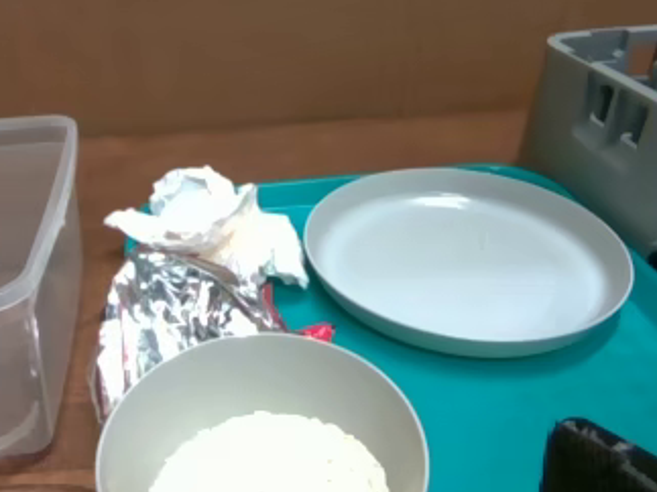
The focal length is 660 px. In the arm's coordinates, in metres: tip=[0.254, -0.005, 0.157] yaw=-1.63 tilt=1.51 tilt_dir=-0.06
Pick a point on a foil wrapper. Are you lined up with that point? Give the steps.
Foil wrapper: pixel (182, 301)
Going straight down, the gripper lands: below the picture
Gap right in the picture ≈ -0.029 m
Gap up in the picture ≈ 0.195 m
Picture right, in the arm's axes = (cos(yaw), sin(yaw)) = (cos(-1.63), sin(-1.63)) = (-0.059, -0.998)
Picture up, in the arm's axes = (-sin(yaw), cos(yaw)) = (0.998, -0.059)
Move = gap right × picture right + gap up × picture up = -0.029 × (-0.059, -0.998) + 0.195 × (0.998, -0.059) = (0.196, 0.017) m
Goal = tip + move = (0.254, -0.005) + (0.196, 0.017) = (0.450, 0.012) m
Distance to move = √(0.196² + 0.017²) = 0.197 m
Lined up (within 0.02 m)? 0.197 ≥ 0.02, so no
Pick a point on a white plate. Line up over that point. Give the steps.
White plate: pixel (466, 261)
Going straight down, the gripper lands: below the picture
Gap right in the picture ≈ 0.142 m
Gap up in the picture ≈ 0.279 m
Picture right, in the arm's axes = (cos(yaw), sin(yaw)) = (cos(-1.63), sin(-1.63)) = (-0.059, -0.998)
Picture up, in the arm's axes = (-sin(yaw), cos(yaw)) = (0.998, -0.059)
Move = gap right × picture right + gap up × picture up = 0.142 × (-0.059, -0.998) + 0.279 × (0.998, -0.059) = (0.270, -0.158) m
Goal = tip + move = (0.254, -0.005) + (0.270, -0.158) = (0.524, -0.163) m
Distance to move = √(0.270² + (-0.158)²) = 0.313 m
Lined up already (within 0.02 m)? 0.313 ≥ 0.02, so no
